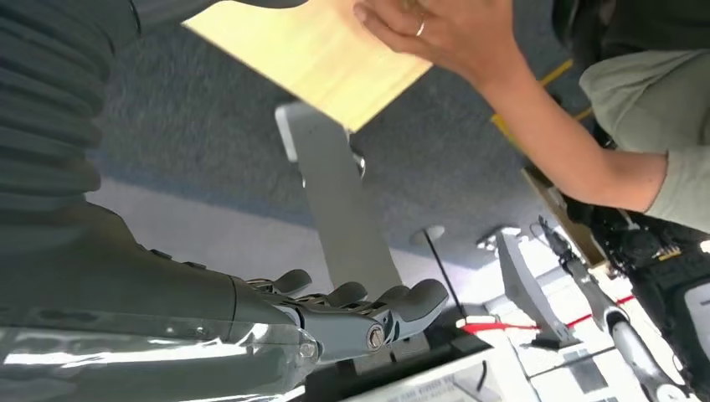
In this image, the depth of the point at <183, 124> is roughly 51.9 in.
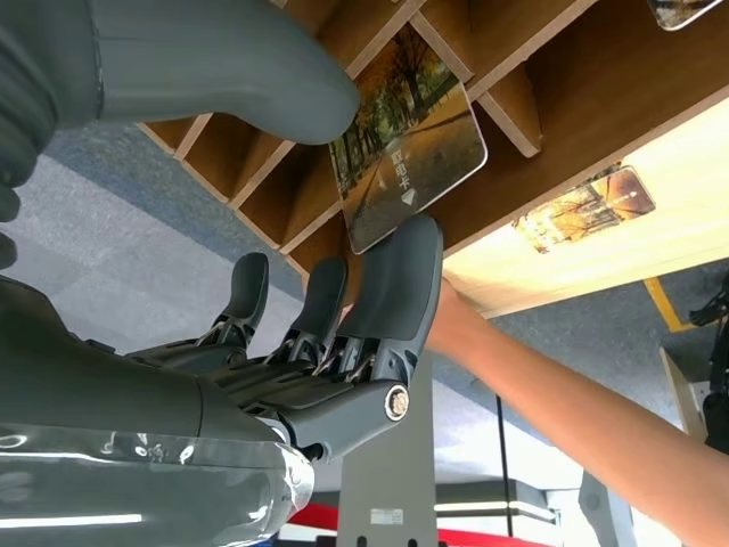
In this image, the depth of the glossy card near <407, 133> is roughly 5.4 in.
